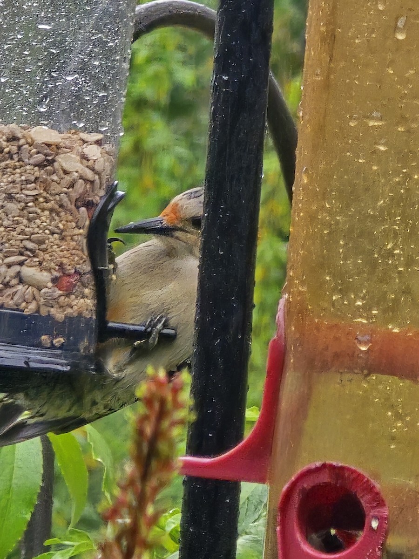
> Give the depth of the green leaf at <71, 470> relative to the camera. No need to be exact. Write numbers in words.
sixty-six centimetres
